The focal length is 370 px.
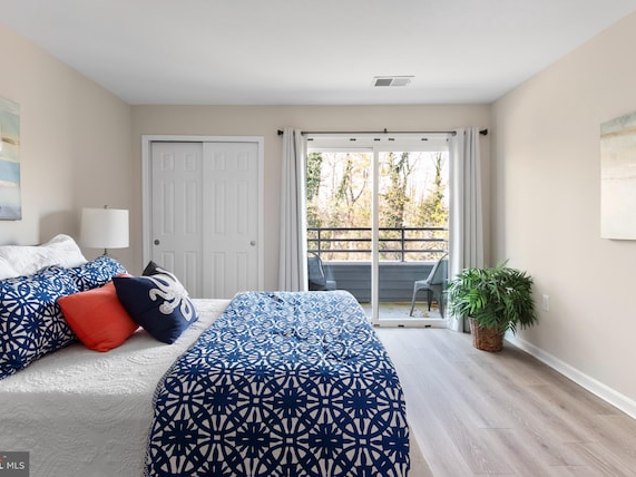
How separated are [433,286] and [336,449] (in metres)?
3.29

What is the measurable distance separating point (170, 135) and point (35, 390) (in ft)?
10.7

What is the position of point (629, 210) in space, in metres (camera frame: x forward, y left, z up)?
(2.35, -1.95, 0.18)

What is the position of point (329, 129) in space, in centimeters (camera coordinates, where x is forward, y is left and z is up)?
(409, -12, 121)

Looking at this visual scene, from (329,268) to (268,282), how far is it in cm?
72

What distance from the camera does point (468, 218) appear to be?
406 centimetres

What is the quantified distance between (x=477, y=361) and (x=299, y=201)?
2312 mm

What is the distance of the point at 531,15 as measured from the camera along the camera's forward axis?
2357mm

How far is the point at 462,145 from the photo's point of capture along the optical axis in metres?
4.07

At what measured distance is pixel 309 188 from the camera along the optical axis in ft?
13.8

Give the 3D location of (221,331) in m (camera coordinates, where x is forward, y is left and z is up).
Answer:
(1.84, 0.49, -0.47)

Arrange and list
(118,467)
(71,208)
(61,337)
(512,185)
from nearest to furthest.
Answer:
(118,467) → (61,337) → (71,208) → (512,185)

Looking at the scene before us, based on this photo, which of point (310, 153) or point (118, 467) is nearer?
point (118, 467)

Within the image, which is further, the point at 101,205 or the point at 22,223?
the point at 101,205

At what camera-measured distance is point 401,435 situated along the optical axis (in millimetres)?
1283

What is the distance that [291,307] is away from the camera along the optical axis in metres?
2.42

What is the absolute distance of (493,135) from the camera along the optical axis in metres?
4.07

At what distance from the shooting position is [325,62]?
3.00 m

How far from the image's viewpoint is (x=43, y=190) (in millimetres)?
2734

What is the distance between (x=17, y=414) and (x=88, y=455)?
0.96 ft

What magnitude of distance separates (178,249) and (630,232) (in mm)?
3935

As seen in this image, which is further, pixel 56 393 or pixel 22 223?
pixel 22 223

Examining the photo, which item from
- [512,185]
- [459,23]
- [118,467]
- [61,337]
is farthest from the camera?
[512,185]
